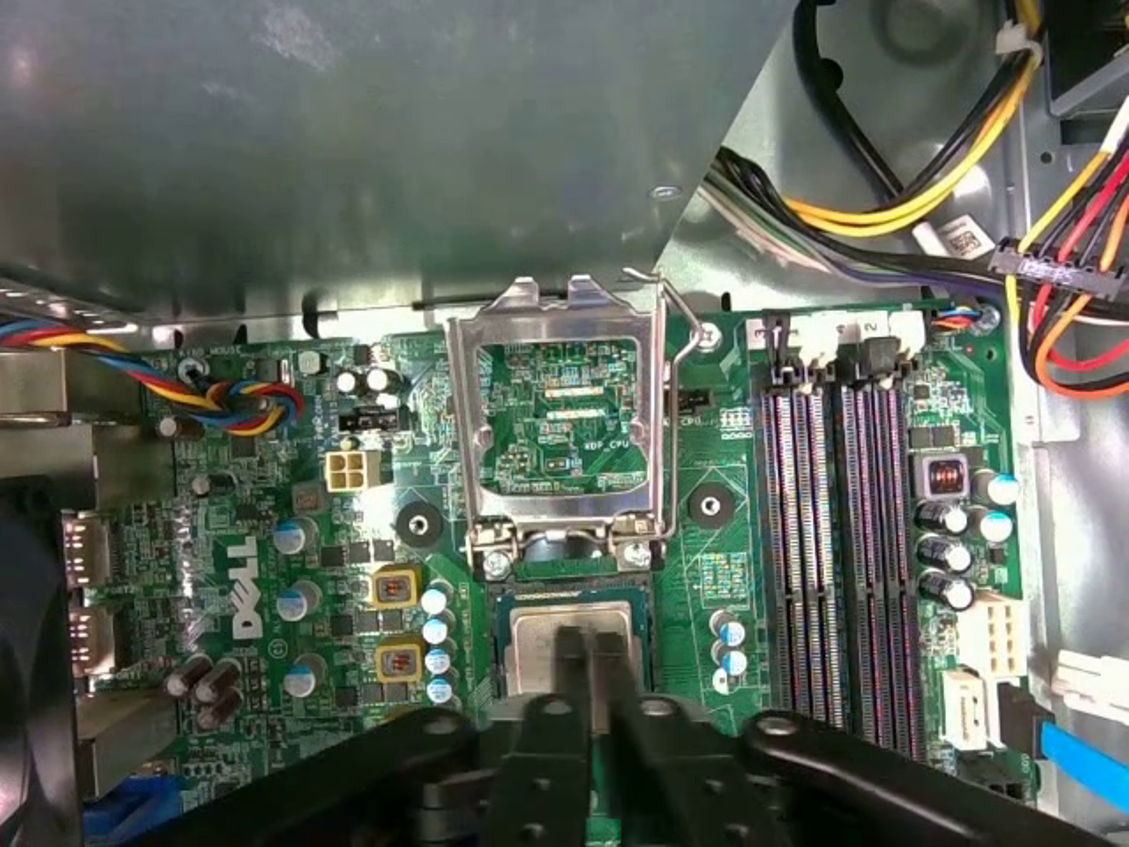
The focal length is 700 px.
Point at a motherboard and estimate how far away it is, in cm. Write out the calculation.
Pixel: (323, 583)
Edge pixels: (81, 599), (1016, 548)
Size in the image = √((1016 − 81)² + (599 − 548)²) = 936 px
Real size ≈ 24.7 cm
Depth = focal length × real size / size in the image = 700 × 24.7 / 936 = 18.5 cm
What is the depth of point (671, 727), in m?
0.106
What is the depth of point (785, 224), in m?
0.168
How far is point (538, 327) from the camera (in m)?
0.154
